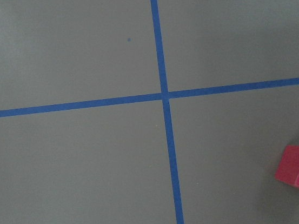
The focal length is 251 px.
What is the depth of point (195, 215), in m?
0.35
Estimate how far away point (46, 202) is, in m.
0.37
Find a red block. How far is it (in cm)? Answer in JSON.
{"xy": [289, 166], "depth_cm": 33.3}
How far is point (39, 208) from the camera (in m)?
0.37
